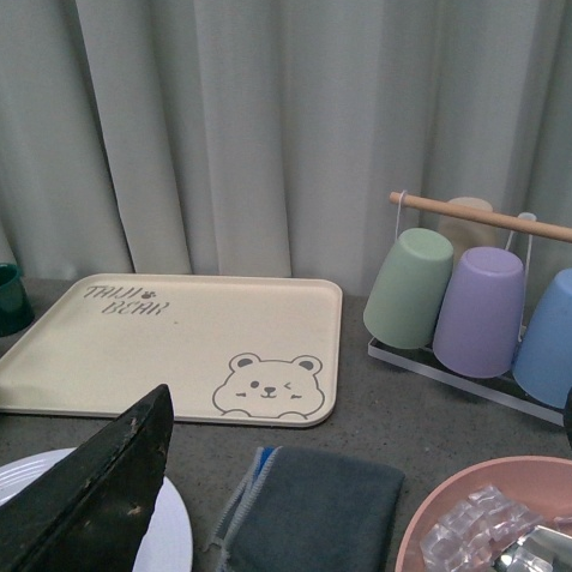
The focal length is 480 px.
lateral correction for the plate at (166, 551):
5 inches left
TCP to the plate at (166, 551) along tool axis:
5 inches
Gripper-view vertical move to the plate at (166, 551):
down
